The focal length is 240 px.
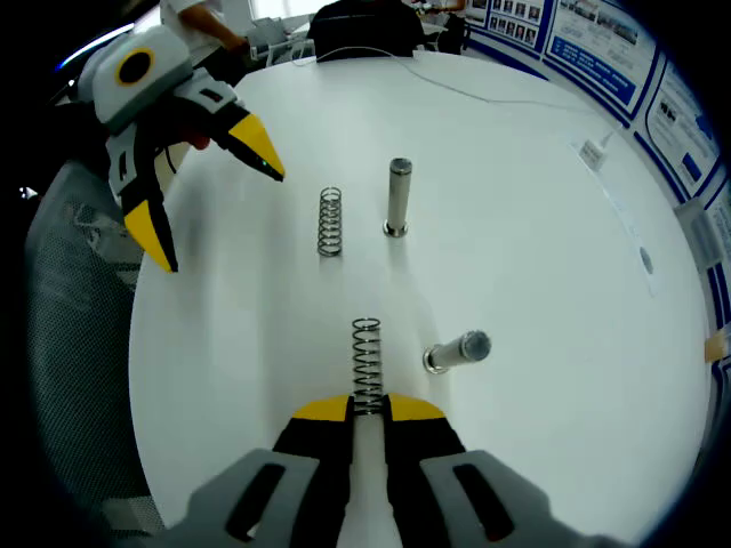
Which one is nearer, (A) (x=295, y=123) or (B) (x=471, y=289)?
(B) (x=471, y=289)

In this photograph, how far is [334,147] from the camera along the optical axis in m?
0.204

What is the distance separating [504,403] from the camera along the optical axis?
11.4 centimetres

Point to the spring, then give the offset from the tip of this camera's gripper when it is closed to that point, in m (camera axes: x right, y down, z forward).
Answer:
(366,364), offset (-0.006, -0.016, 0.003)

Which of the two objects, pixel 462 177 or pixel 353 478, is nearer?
pixel 353 478

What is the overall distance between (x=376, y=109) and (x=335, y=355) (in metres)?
0.276

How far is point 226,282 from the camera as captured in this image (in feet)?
0.493

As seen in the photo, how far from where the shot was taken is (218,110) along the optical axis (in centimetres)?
9.9

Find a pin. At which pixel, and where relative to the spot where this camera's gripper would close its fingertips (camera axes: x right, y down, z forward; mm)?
(459, 351), offset (27, -38, -48)

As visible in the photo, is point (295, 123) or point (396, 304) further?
point (295, 123)

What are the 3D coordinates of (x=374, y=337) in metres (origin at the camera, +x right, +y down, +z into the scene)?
(0.002, 0.031, 0.134)

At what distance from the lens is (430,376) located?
0.124m

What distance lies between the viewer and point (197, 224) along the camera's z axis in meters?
0.175

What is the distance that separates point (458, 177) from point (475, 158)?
43 millimetres

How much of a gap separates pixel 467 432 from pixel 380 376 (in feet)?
0.203

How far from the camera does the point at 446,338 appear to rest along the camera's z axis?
13.3 cm

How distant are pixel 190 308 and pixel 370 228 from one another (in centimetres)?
14.8

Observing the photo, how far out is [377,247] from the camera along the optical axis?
0.516ft

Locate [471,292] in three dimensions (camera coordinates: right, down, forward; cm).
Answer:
(6.4, 0.7, 14.3)
